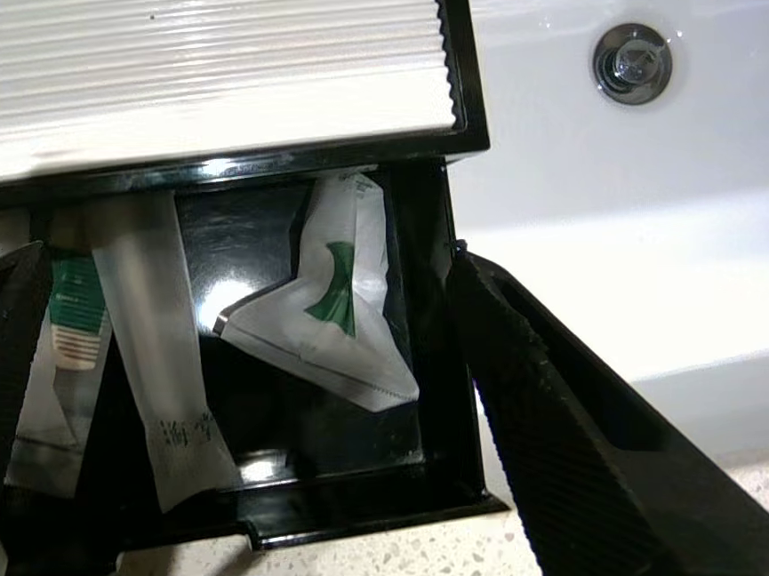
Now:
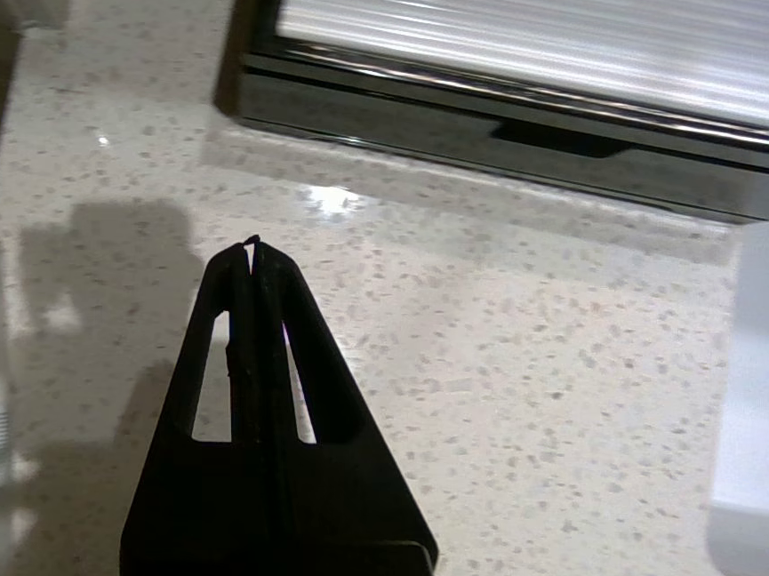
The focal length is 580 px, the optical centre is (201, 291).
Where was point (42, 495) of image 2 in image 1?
out of view
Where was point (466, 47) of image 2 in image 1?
out of view
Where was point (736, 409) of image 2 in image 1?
hidden
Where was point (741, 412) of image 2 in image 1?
hidden
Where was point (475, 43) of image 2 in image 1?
[4, 147]
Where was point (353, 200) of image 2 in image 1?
hidden
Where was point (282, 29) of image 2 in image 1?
out of view
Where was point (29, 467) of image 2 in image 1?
out of view
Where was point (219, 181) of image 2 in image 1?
out of view
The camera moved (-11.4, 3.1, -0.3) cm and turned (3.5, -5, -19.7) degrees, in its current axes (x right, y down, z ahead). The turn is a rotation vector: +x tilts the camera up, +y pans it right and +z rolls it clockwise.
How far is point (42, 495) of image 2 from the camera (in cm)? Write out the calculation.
Match in image 1: out of view, so can't triangulate
Depth ≈ 23.8 cm
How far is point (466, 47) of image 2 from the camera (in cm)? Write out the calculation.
Match in image 1: out of view, so can't triangulate
Depth ≈ 18.1 cm
